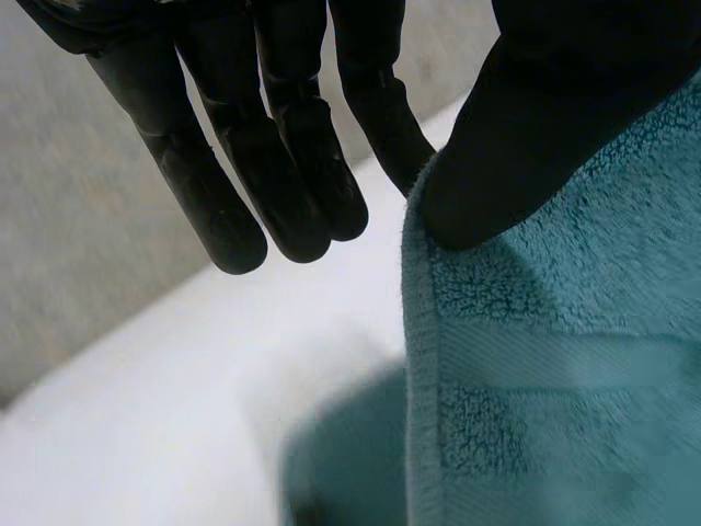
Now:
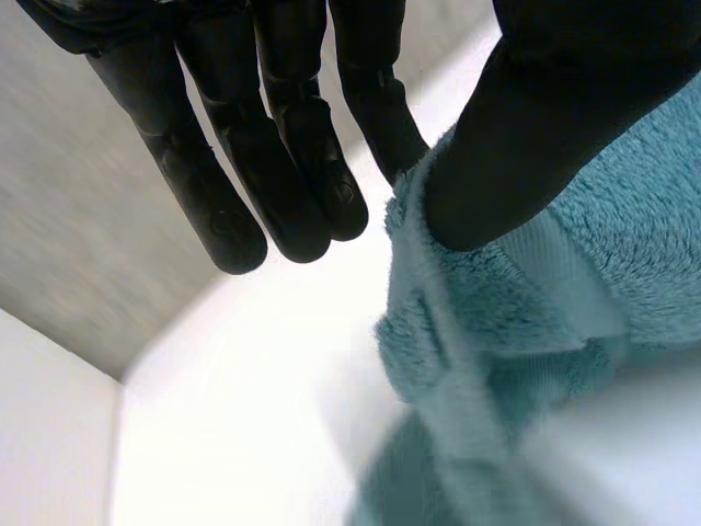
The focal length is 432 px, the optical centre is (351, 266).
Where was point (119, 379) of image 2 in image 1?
[5, 407]
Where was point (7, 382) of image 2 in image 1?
out of view
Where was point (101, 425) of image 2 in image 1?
out of view
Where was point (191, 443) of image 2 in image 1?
[48, 499]
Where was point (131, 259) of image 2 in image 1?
[53, 271]
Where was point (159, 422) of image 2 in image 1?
[25, 467]
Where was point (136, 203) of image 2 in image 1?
[71, 211]
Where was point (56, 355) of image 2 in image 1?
out of view
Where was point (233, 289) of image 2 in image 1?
[161, 322]
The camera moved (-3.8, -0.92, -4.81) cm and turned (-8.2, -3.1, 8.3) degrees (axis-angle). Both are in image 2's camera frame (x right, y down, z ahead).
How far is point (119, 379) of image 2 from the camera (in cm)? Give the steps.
In image 1: (5, 407)
Lens distortion: small
Without the rotation = (5, 407) rotated by (8.2, 3.1, -8.3) degrees = (72, 380)
Disparity in x = 72 - 119 = -47 px
Pixels from centre = 72 - 351 = -279 px
Depth = (focal length * move right - pixels from centre * move ahead) / disparity = (432 * (-3.8) - (-279) * (-4.81)) / (-47) = (-1641.6 - 1341.99) / (-47) = -2983.59 / (-47) = 63.5 cm
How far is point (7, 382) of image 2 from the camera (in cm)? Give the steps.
In image 1: out of view, so can't triangulate
Depth by eye ~ 47.1 cm
